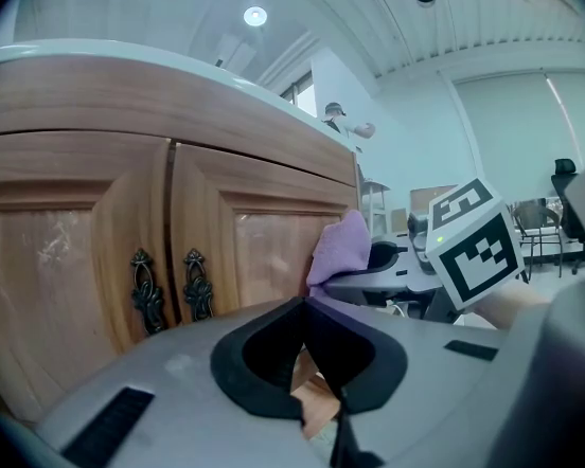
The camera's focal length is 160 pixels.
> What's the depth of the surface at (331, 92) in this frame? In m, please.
2.37 m
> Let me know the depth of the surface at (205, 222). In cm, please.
11 cm
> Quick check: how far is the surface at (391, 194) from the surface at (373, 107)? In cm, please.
142 cm
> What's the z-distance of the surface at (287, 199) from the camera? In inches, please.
7 in
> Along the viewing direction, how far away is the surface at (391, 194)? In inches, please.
74 in
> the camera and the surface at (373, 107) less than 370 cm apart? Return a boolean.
True
